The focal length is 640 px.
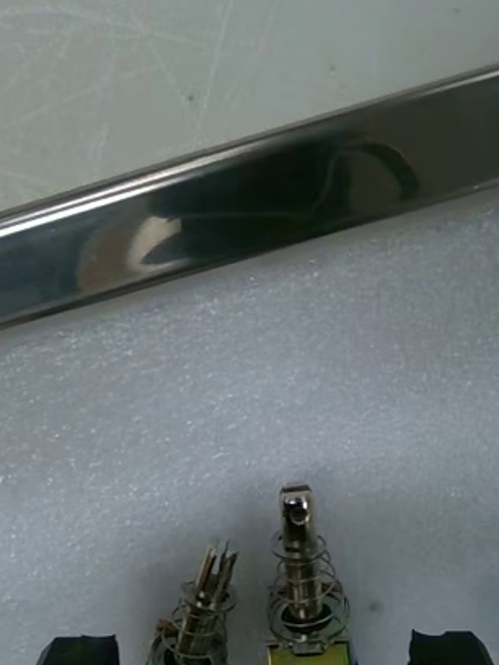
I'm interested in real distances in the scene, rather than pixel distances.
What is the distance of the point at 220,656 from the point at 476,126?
0.092 metres

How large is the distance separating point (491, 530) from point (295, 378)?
0.047 metres

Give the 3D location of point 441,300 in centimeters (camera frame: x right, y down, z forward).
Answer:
(3.1, -0.5, 10.2)

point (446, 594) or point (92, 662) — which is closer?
point (92, 662)

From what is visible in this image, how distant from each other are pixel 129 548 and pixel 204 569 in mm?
15

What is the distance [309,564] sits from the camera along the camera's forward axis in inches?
4.17

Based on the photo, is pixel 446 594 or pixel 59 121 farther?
pixel 446 594

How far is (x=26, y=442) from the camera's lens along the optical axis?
0.354 ft

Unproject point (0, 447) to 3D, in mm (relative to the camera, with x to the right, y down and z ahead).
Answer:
(-42, 19, 108)

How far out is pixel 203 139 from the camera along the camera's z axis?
9.7cm

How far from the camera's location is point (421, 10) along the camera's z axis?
93 mm

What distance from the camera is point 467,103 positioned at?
69mm

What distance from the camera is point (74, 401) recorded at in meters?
0.106

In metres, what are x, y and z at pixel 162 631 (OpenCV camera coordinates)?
(-0.016, 0.054, 0.114)

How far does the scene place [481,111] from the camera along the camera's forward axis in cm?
6.9

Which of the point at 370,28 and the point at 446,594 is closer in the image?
the point at 370,28

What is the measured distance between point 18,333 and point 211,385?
0.104 feet

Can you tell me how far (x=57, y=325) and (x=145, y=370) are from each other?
0.016m

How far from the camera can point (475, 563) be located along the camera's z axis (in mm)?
116

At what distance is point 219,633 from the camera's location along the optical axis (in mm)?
107

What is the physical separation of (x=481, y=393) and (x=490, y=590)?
0.133 feet
